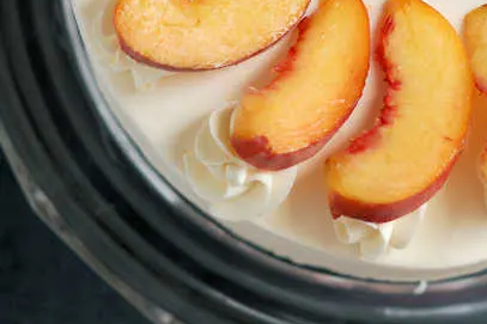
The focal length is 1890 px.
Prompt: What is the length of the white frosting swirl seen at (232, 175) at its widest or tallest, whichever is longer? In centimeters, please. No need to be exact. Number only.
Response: 3

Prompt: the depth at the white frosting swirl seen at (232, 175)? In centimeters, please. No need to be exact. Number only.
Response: 55

